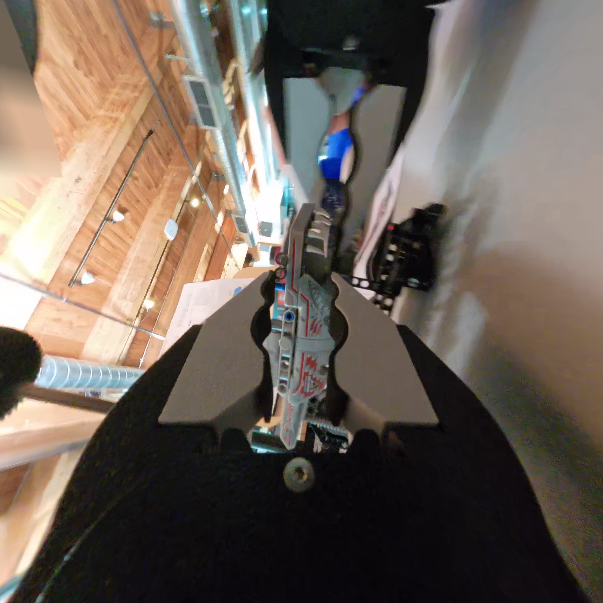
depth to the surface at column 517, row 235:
9.6 centimeters
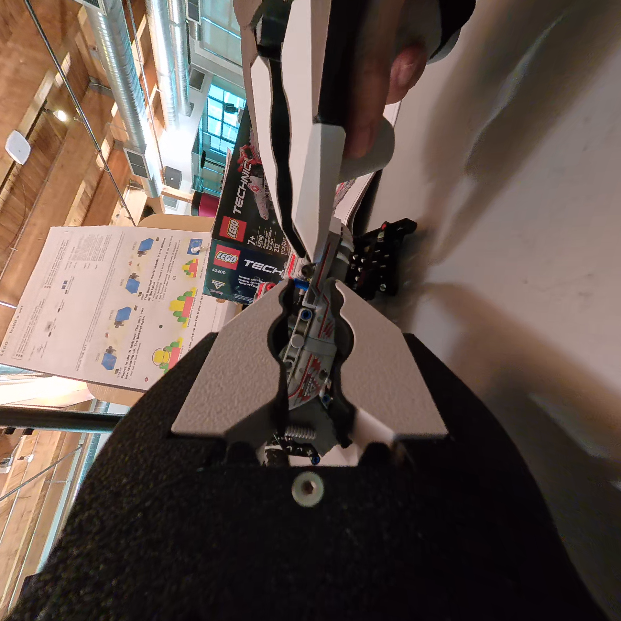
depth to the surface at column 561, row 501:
8.3 centimeters
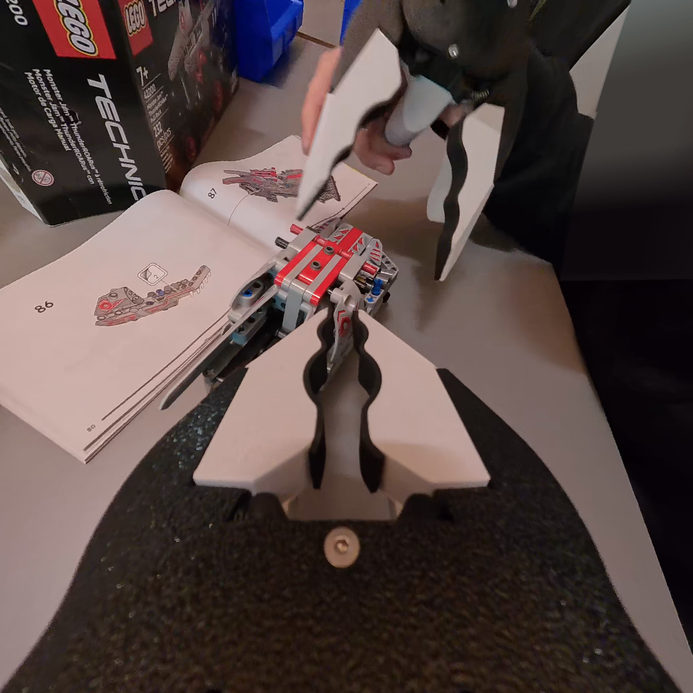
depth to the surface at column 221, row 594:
4.5 centimeters
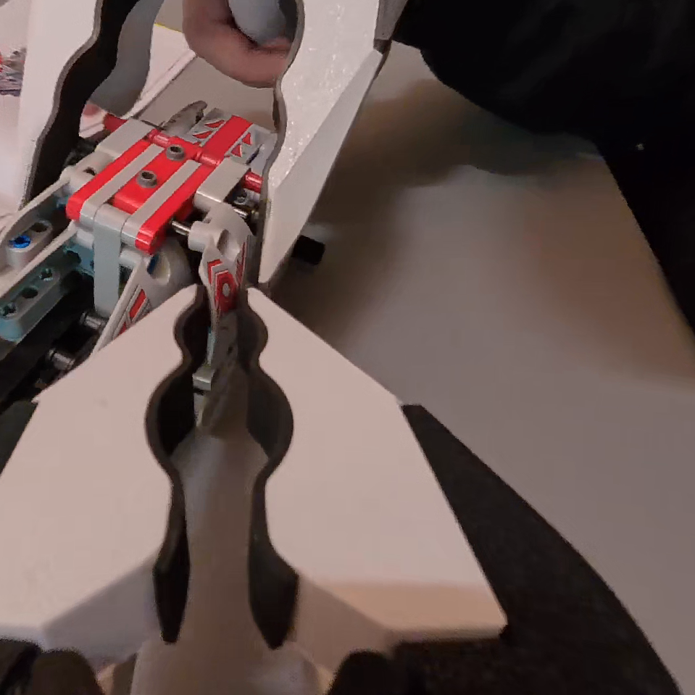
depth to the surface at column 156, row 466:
8.0 centimeters
